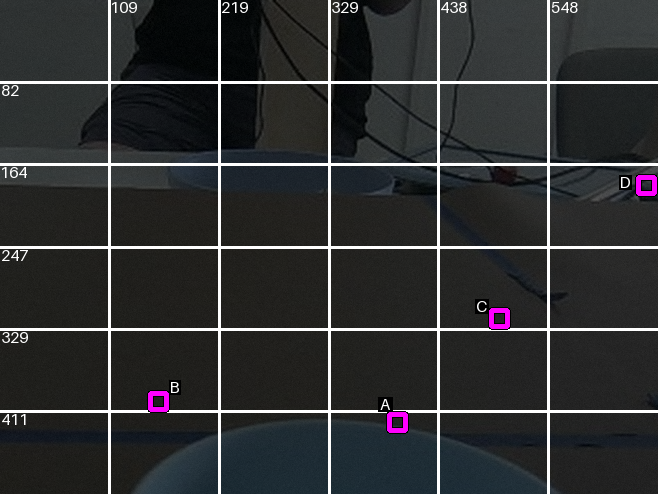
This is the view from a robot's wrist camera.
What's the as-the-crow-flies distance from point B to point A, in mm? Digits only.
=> 95
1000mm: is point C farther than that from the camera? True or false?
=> False.
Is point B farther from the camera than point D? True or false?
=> False.
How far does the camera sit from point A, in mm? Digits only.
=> 383
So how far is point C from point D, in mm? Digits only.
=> 795
